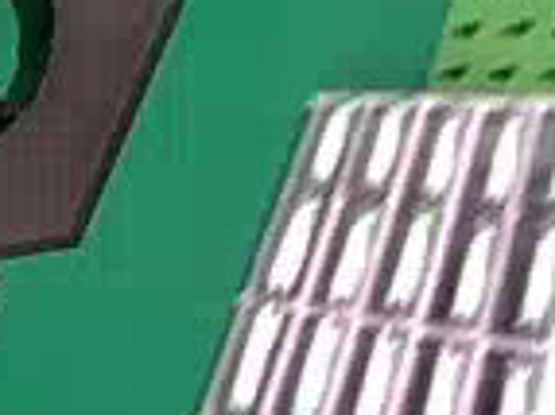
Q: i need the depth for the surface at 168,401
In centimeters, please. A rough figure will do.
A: Roughly 53 centimeters.
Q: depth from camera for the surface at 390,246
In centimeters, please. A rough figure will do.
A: I'd say 54 centimeters.
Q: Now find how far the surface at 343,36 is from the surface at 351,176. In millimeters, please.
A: They're about 143 millimeters apart.
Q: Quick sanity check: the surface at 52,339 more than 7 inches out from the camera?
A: Yes.
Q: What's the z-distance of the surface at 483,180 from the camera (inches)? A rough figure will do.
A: 21 inches, roughly.
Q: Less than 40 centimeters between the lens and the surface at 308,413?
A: No.
